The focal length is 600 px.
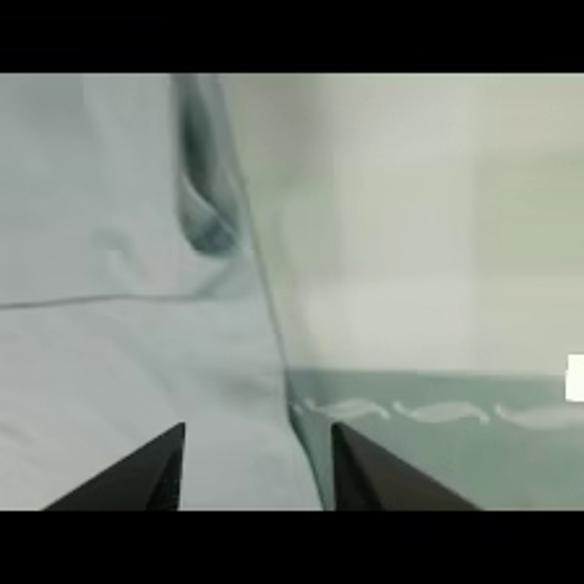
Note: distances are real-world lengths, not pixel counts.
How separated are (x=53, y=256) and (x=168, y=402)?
8.8 centimetres

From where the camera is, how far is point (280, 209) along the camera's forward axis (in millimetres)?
210

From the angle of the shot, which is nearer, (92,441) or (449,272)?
(449,272)

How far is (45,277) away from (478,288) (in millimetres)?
181

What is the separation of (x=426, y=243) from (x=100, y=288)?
0.456 feet

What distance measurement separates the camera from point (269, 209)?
0.692ft

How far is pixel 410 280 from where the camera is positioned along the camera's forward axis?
0.210m

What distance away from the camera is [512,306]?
0.667 ft

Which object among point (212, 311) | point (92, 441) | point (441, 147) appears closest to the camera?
point (441, 147)

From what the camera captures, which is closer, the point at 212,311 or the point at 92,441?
the point at 212,311

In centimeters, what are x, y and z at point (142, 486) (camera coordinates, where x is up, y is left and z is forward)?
(-3.9, 2.7, 14.2)

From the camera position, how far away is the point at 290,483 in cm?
30.0

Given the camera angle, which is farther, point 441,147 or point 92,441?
point 92,441

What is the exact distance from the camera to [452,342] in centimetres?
22.0

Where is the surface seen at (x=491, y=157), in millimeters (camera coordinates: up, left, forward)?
(49, -70, 177)

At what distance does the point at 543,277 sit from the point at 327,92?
9.1 cm

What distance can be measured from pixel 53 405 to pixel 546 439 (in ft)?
0.788

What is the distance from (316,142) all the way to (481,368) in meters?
0.104

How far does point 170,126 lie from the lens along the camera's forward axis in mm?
204

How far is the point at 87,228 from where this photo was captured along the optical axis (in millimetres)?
242

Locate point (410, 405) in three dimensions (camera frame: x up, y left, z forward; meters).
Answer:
(-0.033, -0.064, 0.244)

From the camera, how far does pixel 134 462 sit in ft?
0.514

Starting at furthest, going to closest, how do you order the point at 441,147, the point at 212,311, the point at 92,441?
the point at 92,441
the point at 212,311
the point at 441,147
